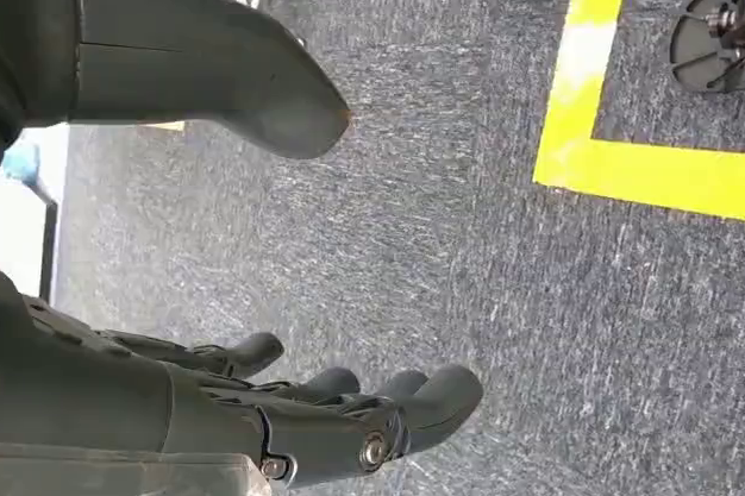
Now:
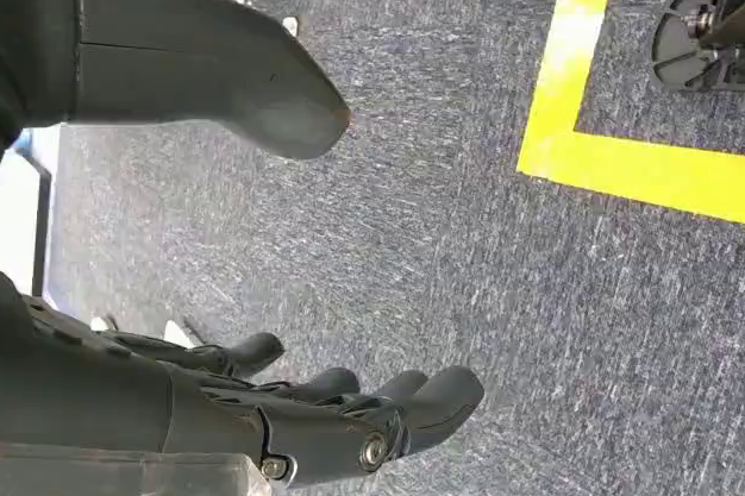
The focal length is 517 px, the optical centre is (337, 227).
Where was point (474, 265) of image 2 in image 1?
[492, 280]
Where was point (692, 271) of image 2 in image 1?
[724, 278]
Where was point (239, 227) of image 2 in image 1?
[248, 250]
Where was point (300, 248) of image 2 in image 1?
[310, 268]
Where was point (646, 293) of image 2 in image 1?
[677, 302]
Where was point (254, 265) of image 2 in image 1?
[263, 288]
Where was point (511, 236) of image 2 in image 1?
[529, 248]
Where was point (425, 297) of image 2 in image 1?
[442, 315]
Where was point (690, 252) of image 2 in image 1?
[721, 258]
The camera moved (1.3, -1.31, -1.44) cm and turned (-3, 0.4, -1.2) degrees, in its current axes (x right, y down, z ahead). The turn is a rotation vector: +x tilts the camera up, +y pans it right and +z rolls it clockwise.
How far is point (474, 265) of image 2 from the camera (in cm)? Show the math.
Match in image 1: (492, 280)
Lens distortion: small
Corrected for the turn = (492, 280) rotated by (3, -0.4, 1.2) degrees = (487, 256)
Shift in x = 487 − 474 = 13 px
Pixels from centre = 487 − 337 = 150 px
Depth = (focal length × move right − pixels from centre × move ahead) ÷ shift = (517 × 1.3 − 150 × (-1.44)) ÷ 13 = (672.1 − (-216)) ÷ 13 = 888.1 ÷ 13 = 68.3 cm
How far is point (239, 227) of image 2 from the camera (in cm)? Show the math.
Match in image 1: (248, 250)
Lens distortion: small
Corrected for the turn = (248, 250) rotated by (3, -0.4, 1.2) degrees = (244, 221)
Shift in y = 221 − 227 = -6 px, too small to triangulate
Depth ≈ 109.4 cm
